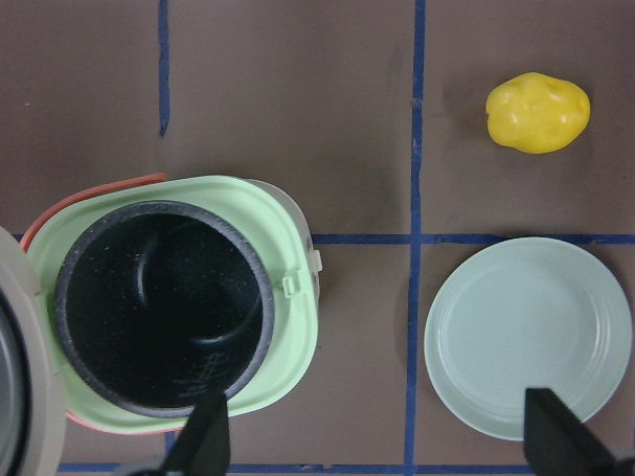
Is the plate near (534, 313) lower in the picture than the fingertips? no
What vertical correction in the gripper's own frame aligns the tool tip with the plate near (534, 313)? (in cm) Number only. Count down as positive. 5.9
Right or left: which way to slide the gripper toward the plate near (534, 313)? right
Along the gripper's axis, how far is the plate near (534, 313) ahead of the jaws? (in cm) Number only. 31.4
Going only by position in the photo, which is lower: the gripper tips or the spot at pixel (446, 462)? the spot at pixel (446, 462)
